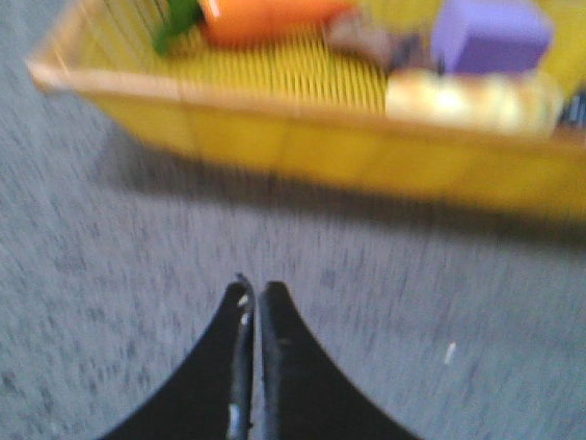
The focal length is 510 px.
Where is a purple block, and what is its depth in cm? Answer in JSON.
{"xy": [487, 31], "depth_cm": 33.4}
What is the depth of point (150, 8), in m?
0.355
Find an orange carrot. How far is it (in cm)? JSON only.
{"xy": [243, 16], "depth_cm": 36.6}
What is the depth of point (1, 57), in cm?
33.9
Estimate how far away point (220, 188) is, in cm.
26.7
